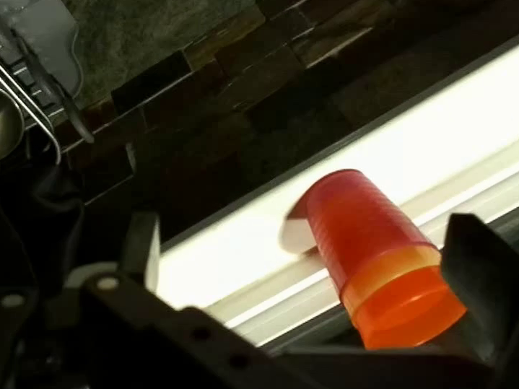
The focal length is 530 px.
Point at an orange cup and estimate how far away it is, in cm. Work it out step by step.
Location: (398, 299)
Edge pixels: (332, 279), (424, 236)
Size in pixels = sqrt((424 - 332)^2 + (279 - 236)^2) = 102 px
Actual size ≈ 6.4 cm
Distance = focal length * actual size / size in pixels = 530 * 6.4 / 102 = 33.3 cm
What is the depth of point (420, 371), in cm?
9.1
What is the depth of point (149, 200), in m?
0.495
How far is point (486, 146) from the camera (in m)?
0.439
